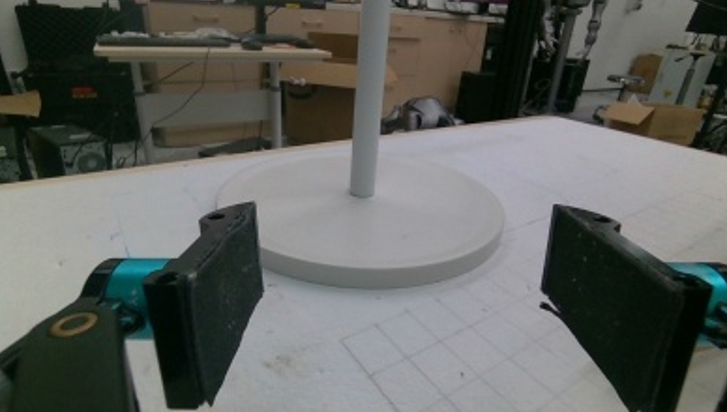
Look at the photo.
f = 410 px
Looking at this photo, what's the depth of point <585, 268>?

8.8 cm

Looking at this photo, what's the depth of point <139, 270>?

7.6 cm

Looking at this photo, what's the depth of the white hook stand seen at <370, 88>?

27.1 cm

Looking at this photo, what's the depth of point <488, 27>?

343.2 cm

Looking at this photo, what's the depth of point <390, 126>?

272.7 cm

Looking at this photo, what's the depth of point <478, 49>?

344.4 cm

